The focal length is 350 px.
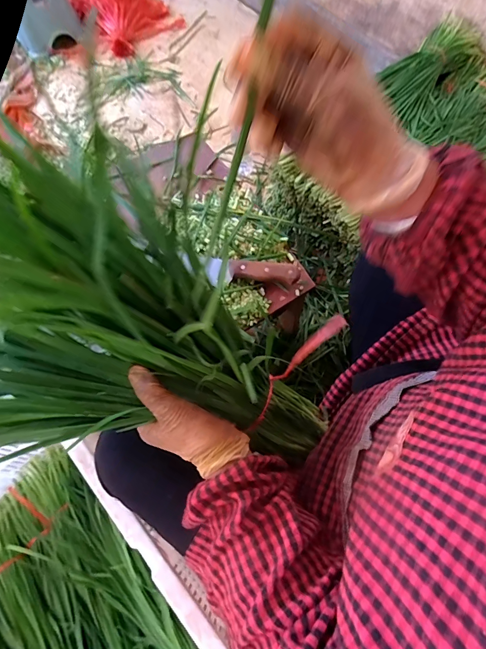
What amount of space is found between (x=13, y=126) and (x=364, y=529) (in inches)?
56.47

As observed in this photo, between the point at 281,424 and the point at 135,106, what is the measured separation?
1157 millimetres

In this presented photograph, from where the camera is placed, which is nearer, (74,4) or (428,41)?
(428,41)

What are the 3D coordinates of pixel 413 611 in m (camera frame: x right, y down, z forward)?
(0.094, 0.157, 0.186)

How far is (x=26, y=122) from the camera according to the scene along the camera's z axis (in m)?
1.13

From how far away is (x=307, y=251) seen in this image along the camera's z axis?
953 mm

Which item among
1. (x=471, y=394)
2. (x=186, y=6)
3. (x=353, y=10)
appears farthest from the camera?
(x=186, y=6)

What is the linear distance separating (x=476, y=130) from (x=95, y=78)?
3.789ft

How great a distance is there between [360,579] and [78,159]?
1.24m

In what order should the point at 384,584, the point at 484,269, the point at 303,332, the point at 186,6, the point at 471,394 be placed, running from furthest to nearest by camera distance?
the point at 186,6, the point at 303,332, the point at 484,269, the point at 471,394, the point at 384,584

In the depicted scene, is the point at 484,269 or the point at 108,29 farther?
the point at 108,29

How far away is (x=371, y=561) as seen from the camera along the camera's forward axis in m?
0.23

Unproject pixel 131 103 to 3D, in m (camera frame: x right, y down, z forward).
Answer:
(-0.350, -0.698, 1.164)

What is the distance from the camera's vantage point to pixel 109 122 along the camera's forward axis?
1147 mm

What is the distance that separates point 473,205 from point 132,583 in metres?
0.69

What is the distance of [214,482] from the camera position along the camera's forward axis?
31.2 centimetres

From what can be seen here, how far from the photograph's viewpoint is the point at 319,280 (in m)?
0.94

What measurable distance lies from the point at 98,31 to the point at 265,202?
33.75 inches

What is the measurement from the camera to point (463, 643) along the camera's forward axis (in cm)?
16.0

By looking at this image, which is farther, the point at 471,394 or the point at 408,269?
the point at 408,269

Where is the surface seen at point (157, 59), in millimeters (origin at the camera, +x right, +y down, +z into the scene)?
(-276, -868, 1204)

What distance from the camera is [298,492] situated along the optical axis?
0.42 metres

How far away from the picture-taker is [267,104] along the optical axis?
0.22 meters
